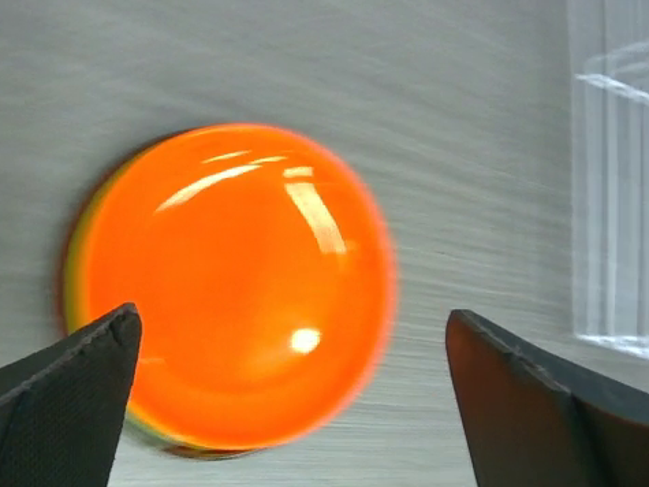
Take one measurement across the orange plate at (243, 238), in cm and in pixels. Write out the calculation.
Actual size: about 15.5 cm
Edges: (141, 154), (331, 416)
Size in pixels = sqrt((331 - 141)^2 + (416 - 154)^2) = 324 px
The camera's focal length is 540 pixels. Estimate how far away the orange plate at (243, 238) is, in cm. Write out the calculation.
Depth = focal length * actual size / size in pixels = 540 * 15.5 / 324 = 25.8 cm
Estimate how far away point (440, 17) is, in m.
0.356
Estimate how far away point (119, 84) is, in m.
0.257
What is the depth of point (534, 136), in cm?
39.0
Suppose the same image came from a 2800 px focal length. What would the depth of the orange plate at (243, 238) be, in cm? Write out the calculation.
Depth = focal length * actual size / size in pixels = 2800 * 15.5 / 324 = 134.0 cm
